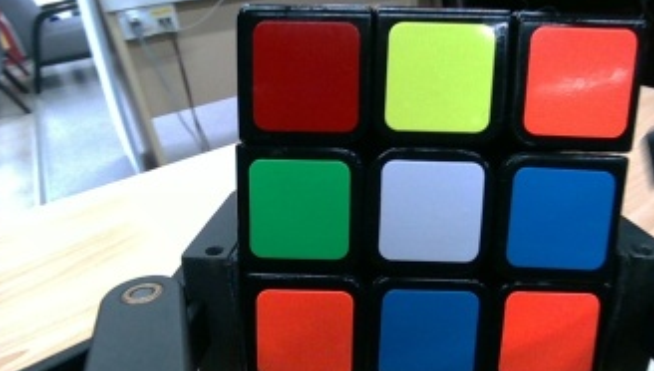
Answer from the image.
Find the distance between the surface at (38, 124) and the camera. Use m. About 2.58 metres
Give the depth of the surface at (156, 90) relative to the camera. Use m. About 1.50 metres
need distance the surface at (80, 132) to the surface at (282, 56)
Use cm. About 269 centimetres
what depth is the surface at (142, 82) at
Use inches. About 58 inches
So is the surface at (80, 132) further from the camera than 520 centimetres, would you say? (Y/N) N
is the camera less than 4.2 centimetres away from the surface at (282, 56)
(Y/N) N
